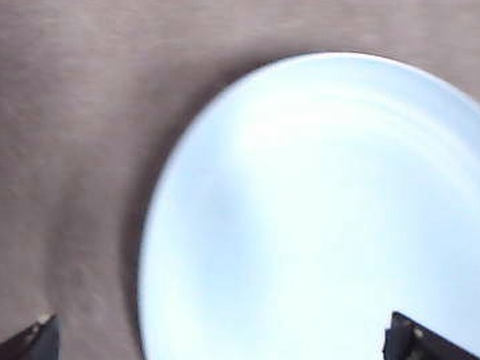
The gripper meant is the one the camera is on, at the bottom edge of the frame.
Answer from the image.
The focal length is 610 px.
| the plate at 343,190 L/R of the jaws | right |
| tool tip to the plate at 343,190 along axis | 14.8 cm |
